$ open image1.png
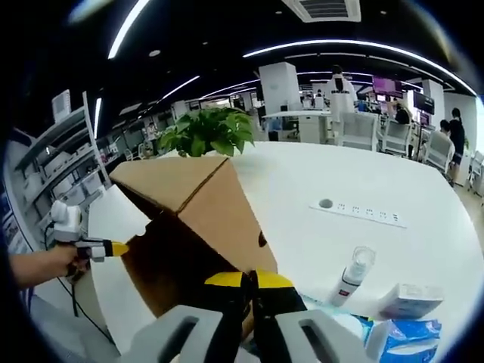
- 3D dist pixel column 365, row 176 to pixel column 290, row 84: 522.7 centimeters
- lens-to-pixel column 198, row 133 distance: 52.0 centimeters
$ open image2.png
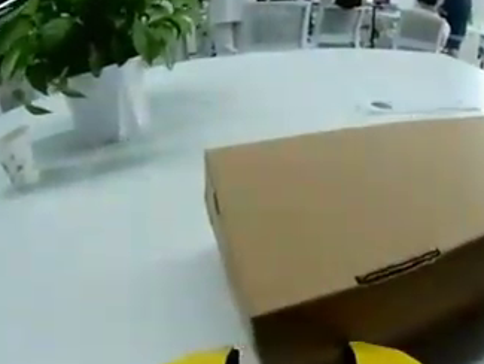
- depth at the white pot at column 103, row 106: 46.6 centimeters
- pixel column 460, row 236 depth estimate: 12.0 centimeters
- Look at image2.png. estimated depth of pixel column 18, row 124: 74.7 centimeters
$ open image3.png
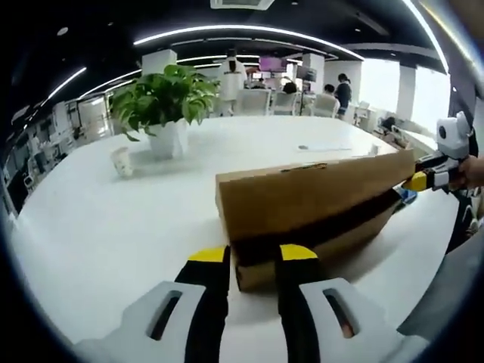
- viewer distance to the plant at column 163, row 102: 37.5 centimeters
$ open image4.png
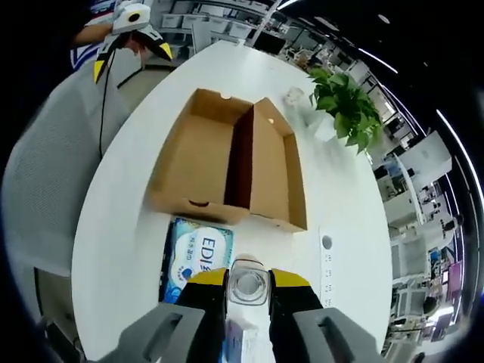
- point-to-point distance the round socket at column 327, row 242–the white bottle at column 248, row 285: 37.3 centimeters
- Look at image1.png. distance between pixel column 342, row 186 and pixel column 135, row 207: 83.2 centimeters
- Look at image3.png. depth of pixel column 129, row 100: 31.0 centimeters
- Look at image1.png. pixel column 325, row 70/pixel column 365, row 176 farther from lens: pixel column 325, row 70
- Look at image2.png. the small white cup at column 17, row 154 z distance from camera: 39.2 centimeters
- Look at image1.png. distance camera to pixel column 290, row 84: 421.1 centimeters
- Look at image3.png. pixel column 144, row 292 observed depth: 14.7 centimeters
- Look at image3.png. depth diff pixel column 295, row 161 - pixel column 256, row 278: 32.1 centimeters
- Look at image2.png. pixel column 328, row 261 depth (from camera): 12.0 centimeters
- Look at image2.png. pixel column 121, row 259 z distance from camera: 27.8 centimeters
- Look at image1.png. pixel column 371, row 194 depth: 39.1 centimeters
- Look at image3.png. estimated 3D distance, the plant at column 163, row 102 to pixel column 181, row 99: 5.7 centimeters
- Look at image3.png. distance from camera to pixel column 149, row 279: 16.7 centimeters
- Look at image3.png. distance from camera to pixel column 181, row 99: 40.7 centimeters
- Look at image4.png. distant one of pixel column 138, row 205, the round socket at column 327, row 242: the round socket at column 327, row 242
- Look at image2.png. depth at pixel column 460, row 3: 247.0 centimeters
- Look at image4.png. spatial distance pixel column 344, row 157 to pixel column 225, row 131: 57.1 centimeters
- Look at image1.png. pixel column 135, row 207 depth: 59.0 centimeters
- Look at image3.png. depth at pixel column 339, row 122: 104.7 centimeters
